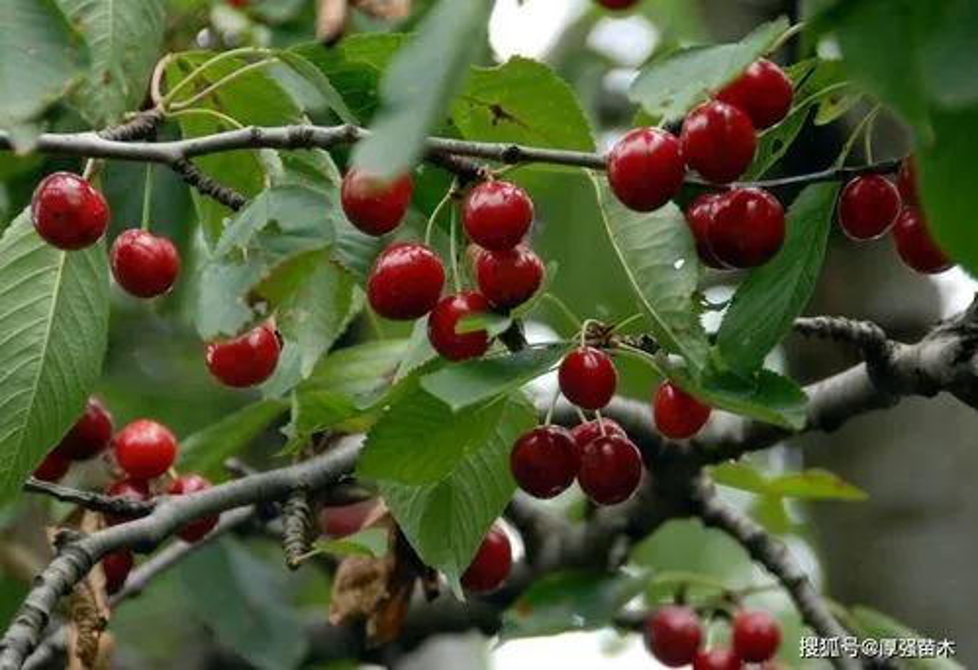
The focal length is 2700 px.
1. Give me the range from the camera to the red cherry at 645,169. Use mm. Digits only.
608
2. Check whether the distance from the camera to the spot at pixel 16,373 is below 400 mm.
no
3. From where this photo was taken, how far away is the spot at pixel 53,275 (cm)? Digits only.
73.2
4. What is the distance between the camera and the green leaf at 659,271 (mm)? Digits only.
621
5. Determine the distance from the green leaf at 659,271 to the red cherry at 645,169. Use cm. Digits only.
2.7
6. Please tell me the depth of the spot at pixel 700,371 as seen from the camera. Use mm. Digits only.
605
